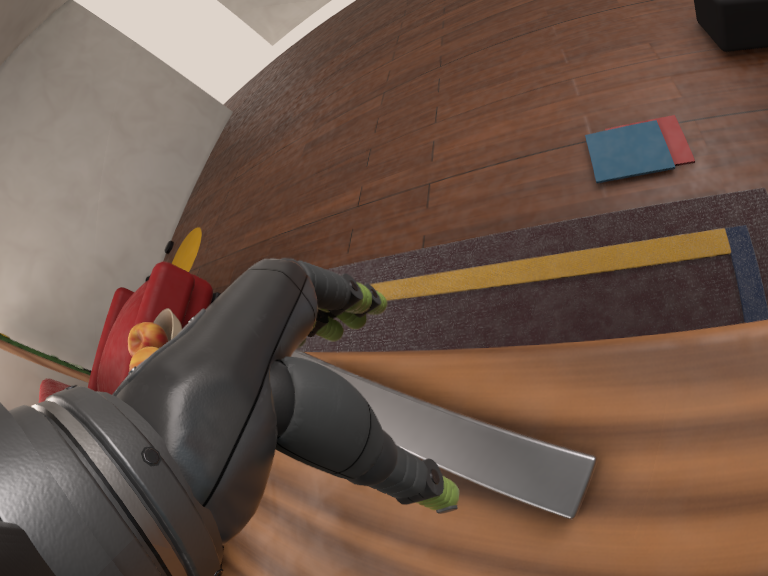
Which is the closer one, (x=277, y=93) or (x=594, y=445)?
(x=594, y=445)

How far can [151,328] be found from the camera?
1.899 feet

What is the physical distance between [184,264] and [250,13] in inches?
191.16

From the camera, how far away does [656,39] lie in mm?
1029

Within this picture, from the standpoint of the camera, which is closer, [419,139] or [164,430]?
[164,430]

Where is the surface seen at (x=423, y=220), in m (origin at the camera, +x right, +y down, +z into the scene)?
(0.158, -0.270, 1.456)

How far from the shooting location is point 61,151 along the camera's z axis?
9.103ft

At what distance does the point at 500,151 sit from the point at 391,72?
50.60 inches

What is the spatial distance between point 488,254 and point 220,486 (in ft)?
3.923

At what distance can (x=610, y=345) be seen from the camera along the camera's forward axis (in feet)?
0.664

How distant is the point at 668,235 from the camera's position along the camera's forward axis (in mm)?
821

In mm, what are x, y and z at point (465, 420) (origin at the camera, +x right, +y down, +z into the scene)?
(53, 87, 228)

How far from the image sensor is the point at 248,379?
0.270 feet

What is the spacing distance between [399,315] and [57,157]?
417.9 cm

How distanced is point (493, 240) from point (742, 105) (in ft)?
3.617

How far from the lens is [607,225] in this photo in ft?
3.135

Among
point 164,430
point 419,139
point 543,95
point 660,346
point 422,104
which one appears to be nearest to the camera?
point 164,430

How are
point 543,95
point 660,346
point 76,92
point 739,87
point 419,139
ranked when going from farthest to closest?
point 76,92, point 419,139, point 543,95, point 739,87, point 660,346

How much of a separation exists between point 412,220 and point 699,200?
1.075 meters

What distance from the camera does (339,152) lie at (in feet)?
6.912

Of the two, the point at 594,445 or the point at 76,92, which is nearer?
the point at 594,445

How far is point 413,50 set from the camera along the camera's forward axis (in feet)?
7.021

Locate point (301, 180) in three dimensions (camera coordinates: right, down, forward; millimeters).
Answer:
(-528, -688, 2260)
